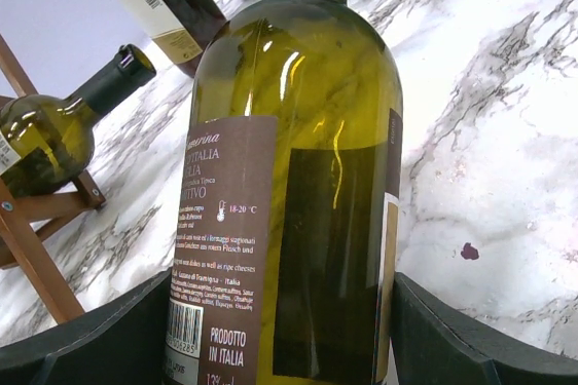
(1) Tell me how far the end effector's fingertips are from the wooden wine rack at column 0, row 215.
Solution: 24.5 cm from the fingertips.
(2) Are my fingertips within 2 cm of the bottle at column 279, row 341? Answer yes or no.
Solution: No
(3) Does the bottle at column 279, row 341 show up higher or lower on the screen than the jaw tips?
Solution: In the image, the bottle at column 279, row 341 appears lower than the jaw tips.
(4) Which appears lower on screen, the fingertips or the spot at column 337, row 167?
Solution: The fingertips are lower in the photo.
